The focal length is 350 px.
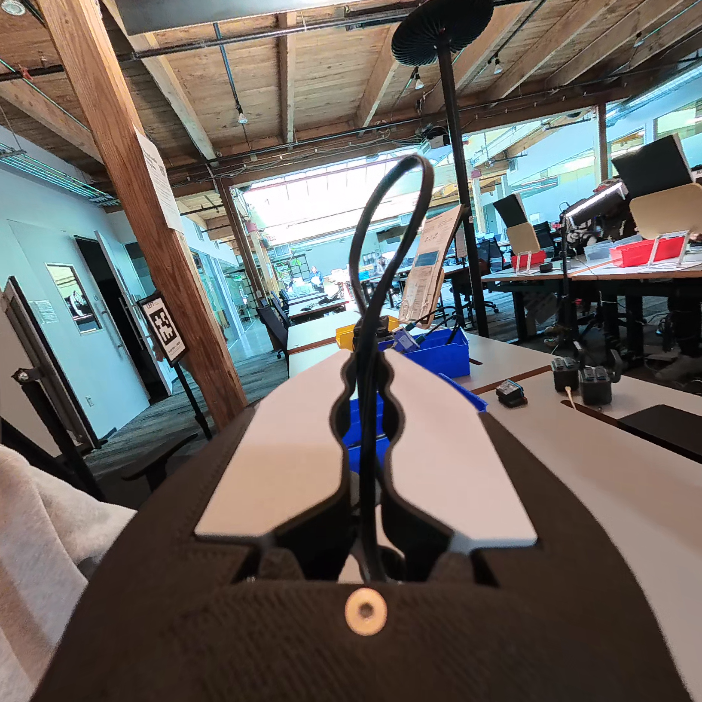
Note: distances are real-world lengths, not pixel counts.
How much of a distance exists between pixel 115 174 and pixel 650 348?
11.158 ft

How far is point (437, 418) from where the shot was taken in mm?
92

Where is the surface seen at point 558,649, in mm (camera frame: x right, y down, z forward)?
(28, 41, 43)

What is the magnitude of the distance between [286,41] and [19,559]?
173.19 inches

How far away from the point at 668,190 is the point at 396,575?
2.063 m

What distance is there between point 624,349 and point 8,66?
5.482 meters

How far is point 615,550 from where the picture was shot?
59 millimetres

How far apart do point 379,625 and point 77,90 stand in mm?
2238

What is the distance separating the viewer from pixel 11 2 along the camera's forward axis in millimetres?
2529

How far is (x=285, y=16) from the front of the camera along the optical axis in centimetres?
312.9

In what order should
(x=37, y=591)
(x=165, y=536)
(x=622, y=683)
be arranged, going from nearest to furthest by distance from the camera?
(x=622, y=683)
(x=165, y=536)
(x=37, y=591)

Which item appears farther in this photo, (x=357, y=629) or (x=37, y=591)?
(x=37, y=591)

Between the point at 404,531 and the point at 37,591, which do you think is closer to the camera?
the point at 404,531

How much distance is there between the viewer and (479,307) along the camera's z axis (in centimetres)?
172.4

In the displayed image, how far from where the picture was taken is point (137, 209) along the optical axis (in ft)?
5.594

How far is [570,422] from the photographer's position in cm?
61.9

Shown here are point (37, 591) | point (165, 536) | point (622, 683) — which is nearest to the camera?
point (622, 683)

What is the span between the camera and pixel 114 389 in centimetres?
448.0

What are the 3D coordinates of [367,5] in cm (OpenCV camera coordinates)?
(16.5, -303.6, 328.2)

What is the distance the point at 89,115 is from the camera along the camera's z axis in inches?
63.93

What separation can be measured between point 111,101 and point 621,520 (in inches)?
87.23

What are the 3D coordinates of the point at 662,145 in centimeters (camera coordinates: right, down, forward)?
(131.7, -85.4, 144.9)

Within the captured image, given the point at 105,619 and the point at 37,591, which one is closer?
the point at 105,619
